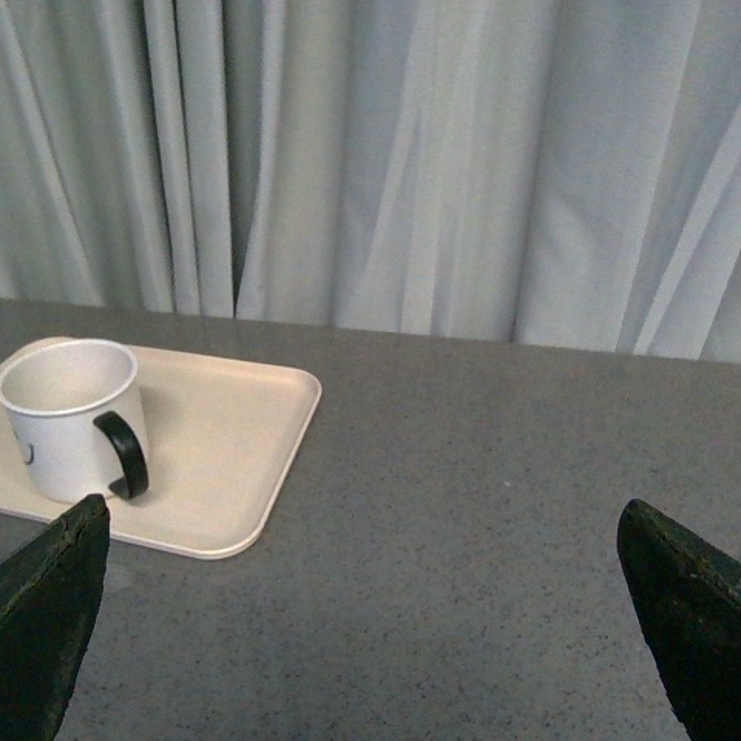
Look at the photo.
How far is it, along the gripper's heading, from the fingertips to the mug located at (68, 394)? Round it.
Only counting the approach direction, the mug located at (68, 394) is forward of the fingertip plane by 32 centimetres.
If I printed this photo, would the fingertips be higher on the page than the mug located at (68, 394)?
No.
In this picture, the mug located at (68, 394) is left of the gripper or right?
To reach the mug located at (68, 394), the hand has to go left.
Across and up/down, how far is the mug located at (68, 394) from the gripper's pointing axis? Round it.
The sideways and vertical offset from the gripper's axis to the mug located at (68, 394) is 20 centimetres left and 18 centimetres down.
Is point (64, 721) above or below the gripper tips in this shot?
Point (64, 721) appears below the gripper tips in the shot.
